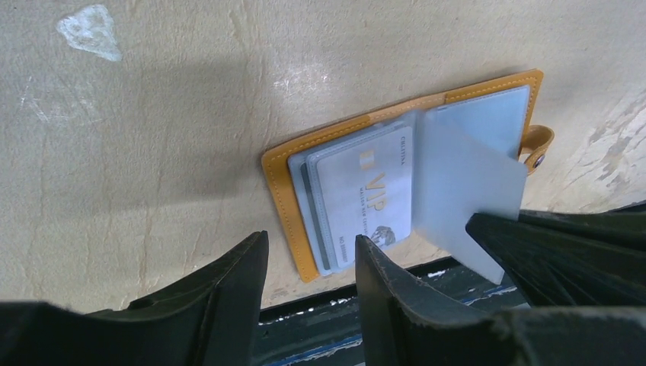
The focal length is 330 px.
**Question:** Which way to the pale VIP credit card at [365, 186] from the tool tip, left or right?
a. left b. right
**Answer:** b

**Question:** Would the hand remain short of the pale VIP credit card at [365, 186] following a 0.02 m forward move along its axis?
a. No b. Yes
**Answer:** b

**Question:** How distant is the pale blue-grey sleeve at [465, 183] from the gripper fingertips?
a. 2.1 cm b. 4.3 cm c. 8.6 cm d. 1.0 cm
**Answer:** c

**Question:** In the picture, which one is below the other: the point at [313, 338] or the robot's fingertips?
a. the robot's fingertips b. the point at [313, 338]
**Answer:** b

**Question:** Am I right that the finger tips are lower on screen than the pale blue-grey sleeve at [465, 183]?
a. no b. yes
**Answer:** b

